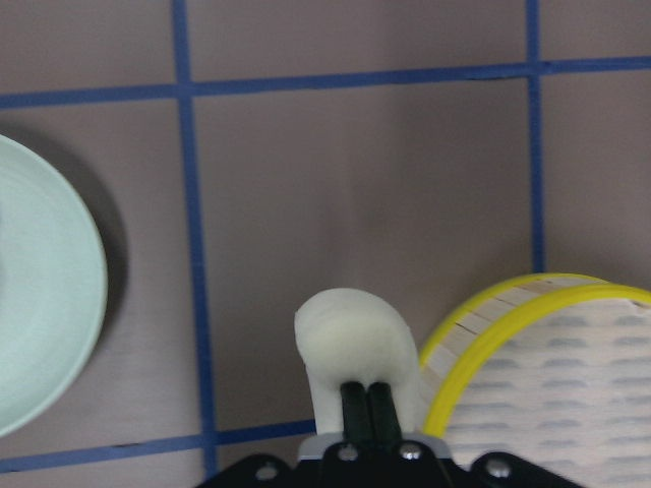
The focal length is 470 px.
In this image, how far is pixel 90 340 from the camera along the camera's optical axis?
0.30m

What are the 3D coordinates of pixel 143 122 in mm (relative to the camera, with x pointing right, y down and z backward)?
(-115, -77, -295)

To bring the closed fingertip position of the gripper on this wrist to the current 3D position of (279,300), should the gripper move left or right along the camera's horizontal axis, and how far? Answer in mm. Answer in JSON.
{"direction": "left", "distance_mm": 45}

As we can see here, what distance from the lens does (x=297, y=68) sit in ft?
1.01

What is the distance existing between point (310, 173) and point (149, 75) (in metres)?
0.12

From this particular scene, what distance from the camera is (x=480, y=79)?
0.33 metres

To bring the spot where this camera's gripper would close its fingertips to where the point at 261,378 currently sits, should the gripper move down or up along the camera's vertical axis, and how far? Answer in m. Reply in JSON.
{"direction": "down", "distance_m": 0.032}

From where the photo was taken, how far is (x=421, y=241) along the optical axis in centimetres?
33.2

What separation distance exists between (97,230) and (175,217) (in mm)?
48

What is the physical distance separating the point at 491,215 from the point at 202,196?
20.2 centimetres

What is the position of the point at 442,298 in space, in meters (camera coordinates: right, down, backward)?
(0.082, 0.037, -0.337)

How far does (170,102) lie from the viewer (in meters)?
0.30

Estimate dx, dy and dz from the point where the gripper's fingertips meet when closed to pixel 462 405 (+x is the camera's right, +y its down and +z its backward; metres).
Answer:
(0.064, 0.034, -0.110)

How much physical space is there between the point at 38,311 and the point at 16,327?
1.6 centimetres

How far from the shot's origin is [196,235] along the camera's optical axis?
0.30 meters

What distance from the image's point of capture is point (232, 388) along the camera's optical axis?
0.32 metres

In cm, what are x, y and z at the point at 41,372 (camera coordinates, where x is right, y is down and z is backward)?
(-17.8, 7.9, -29.2)

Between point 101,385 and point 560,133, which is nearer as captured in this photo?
point 101,385

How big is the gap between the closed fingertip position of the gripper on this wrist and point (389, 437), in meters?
0.04

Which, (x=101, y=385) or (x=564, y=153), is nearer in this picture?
(x=101, y=385)

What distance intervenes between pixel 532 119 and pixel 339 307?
0.776 feet

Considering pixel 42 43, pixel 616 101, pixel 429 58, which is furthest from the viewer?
pixel 616 101

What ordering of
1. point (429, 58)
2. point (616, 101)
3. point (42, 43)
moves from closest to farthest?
point (42, 43) → point (429, 58) → point (616, 101)

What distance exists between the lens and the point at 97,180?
29.2 cm

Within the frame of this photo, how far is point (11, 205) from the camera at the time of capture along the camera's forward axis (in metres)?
0.28

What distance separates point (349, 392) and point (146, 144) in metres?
0.22
